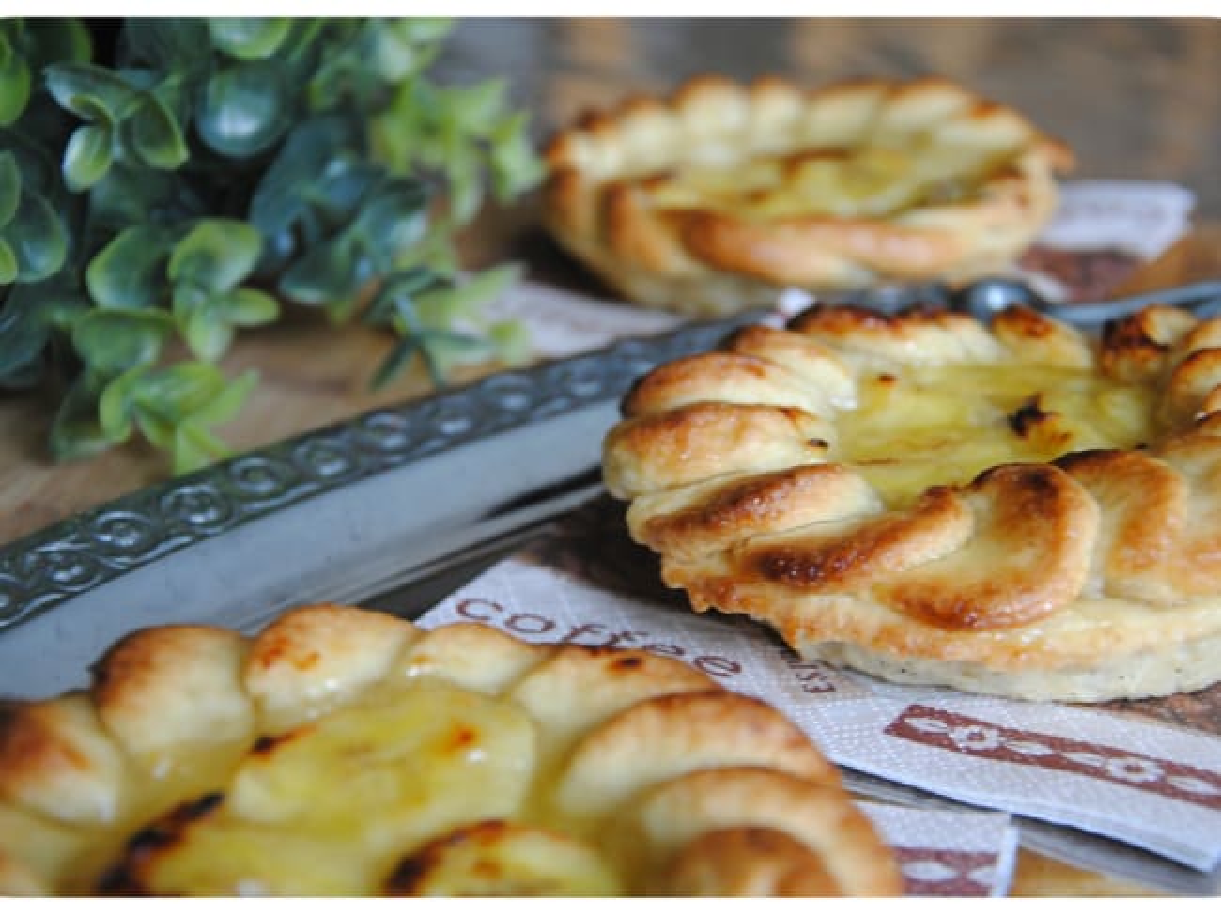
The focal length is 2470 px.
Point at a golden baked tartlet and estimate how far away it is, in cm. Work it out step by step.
Location: (799, 188)
Edge pixels: (543, 203), (1069, 166)
Span in pixels = sqrt((1069 - 543)^2 + (203 - 166)^2) = 527 px
Real span ≈ 11.7 cm
Depth = focal length * real span / span in pixels = 2470 * 11.7 / 527 = 54.8 cm
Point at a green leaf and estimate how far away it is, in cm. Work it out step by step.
Location: (121, 339)
Edge pixels: (72, 344), (171, 329)
Span in pixels = sqrt((171 - 72)^2 + (344 - 329)^2) = 100 px
Real span ≈ 1.8 cm
Depth = focal length * real span / span in pixels = 2470 * 1.8 / 100 = 44.5 cm
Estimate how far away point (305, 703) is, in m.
0.33
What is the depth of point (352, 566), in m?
0.39
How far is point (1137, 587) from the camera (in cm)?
35.1
